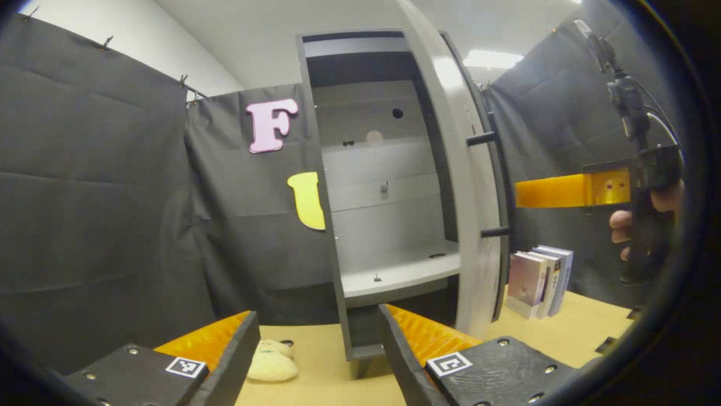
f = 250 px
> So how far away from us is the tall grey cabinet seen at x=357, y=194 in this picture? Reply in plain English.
Depth: 0.767 m.
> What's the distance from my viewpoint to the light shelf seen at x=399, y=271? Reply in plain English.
Roughly 0.588 m from the viewpoint.
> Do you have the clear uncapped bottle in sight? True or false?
false
